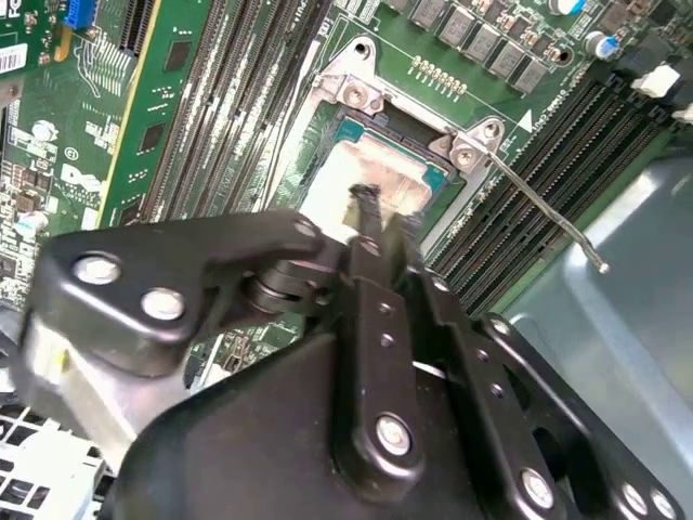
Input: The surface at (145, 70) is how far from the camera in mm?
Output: about 122mm
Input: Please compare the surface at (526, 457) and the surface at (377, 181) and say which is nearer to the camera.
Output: the surface at (526, 457)
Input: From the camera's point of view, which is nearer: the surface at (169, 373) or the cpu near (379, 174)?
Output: the surface at (169, 373)
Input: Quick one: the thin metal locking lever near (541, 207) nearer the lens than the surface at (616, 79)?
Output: nope
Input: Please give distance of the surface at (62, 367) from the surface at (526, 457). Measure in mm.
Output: about 75mm
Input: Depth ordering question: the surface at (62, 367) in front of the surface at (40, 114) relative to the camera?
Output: yep
